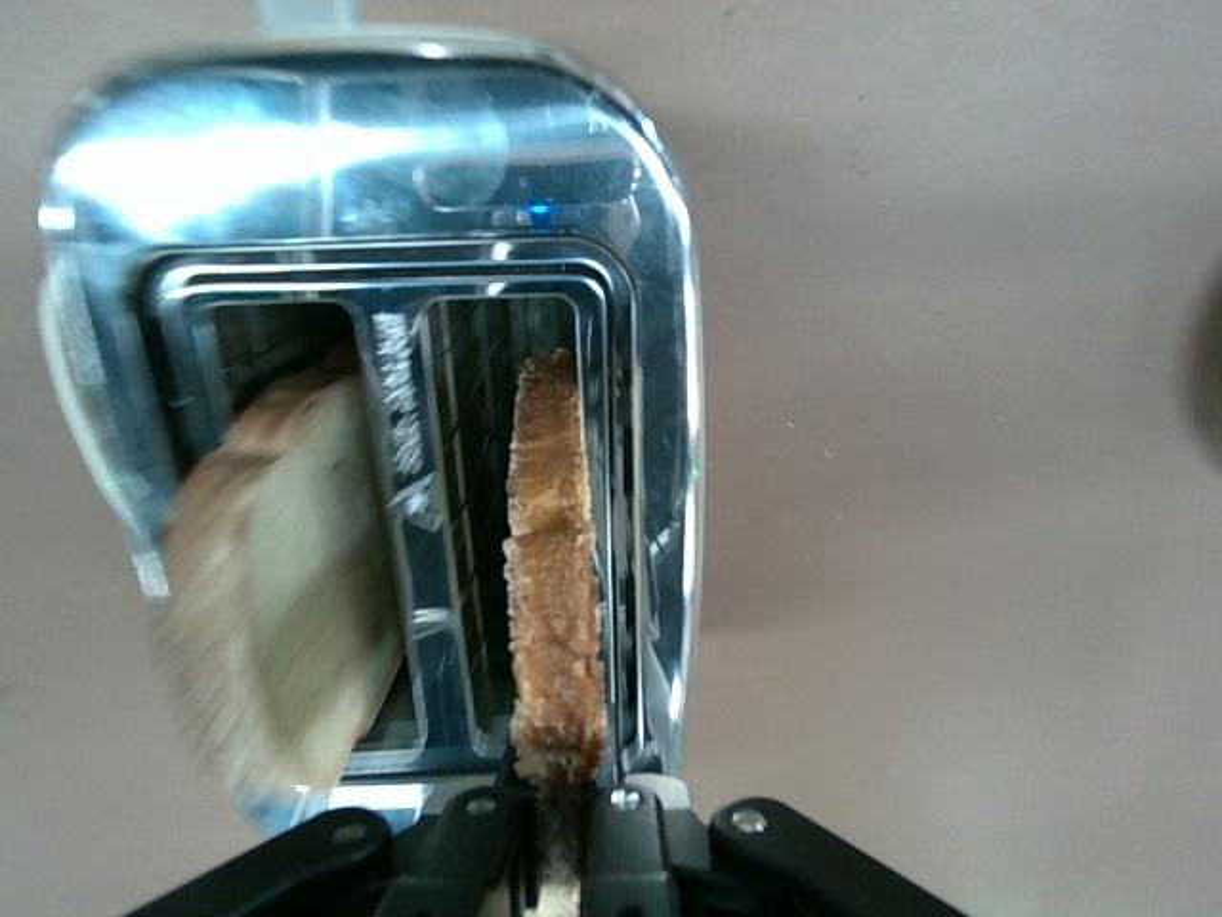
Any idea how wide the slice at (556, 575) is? 0.6 in.
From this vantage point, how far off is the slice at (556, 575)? 4.9 in.
